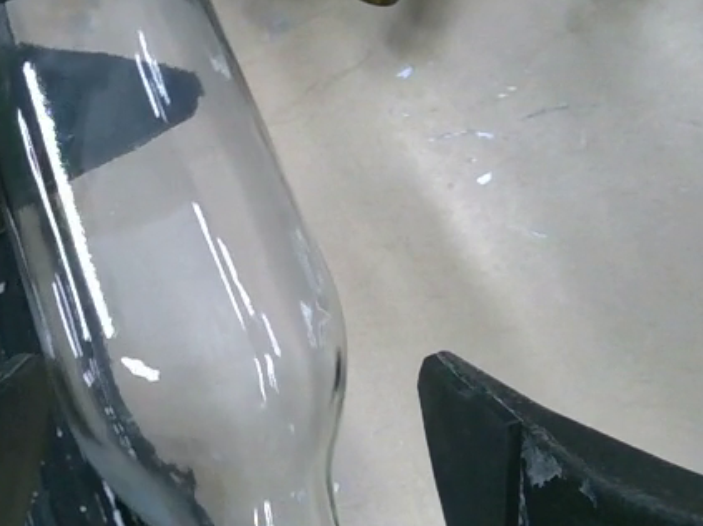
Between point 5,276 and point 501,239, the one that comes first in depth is point 501,239.
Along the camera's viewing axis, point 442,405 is 5.4 in out.
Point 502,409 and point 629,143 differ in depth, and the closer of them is point 502,409.
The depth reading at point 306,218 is 15.1 in.
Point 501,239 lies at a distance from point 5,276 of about 12.0 in.
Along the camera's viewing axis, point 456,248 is 14.0 in out.
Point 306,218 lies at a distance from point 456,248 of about 3.1 in.
